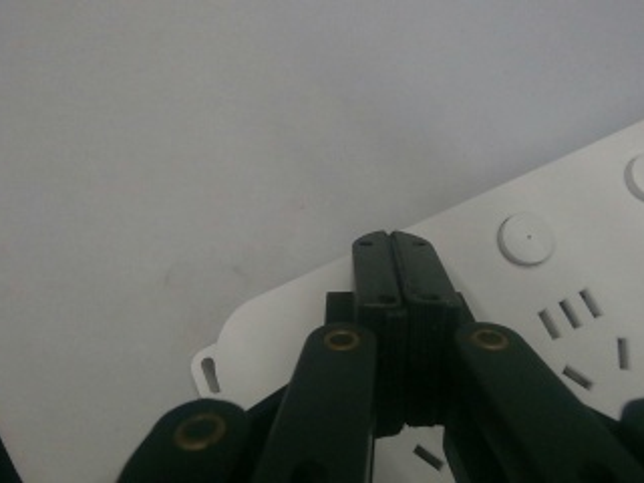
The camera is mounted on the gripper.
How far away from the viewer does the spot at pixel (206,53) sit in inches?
6.8

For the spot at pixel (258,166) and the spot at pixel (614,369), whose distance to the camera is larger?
spot at pixel (258,166)

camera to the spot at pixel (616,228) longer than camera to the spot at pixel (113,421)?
No.

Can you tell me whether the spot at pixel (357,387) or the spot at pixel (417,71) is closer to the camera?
spot at pixel (357,387)

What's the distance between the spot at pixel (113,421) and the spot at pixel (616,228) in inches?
6.2

